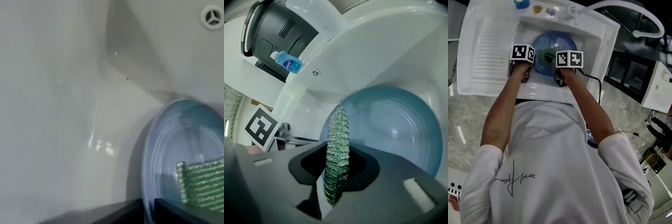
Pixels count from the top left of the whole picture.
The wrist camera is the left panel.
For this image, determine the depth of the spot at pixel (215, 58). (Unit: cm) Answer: 10.7 cm
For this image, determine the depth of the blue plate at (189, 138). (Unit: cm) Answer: 14.0 cm
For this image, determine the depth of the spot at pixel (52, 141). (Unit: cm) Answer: 8.5 cm
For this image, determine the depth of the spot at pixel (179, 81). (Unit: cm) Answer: 14.5 cm
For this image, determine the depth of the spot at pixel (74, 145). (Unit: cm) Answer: 9.1 cm
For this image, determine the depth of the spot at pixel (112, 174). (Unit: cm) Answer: 9.2 cm
